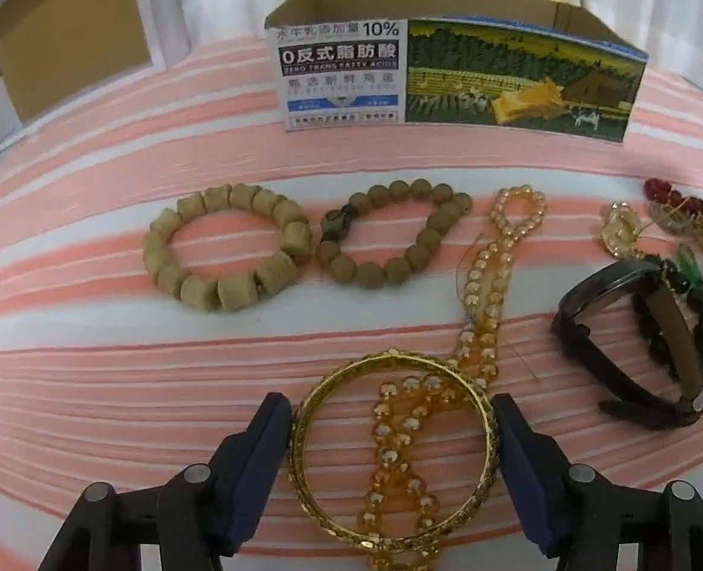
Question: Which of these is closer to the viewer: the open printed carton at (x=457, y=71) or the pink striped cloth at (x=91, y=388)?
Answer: the pink striped cloth

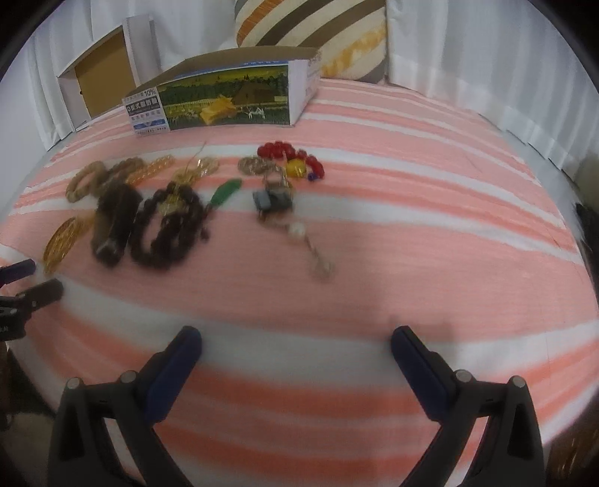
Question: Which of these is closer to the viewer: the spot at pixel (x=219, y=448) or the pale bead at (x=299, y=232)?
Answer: the spot at pixel (x=219, y=448)

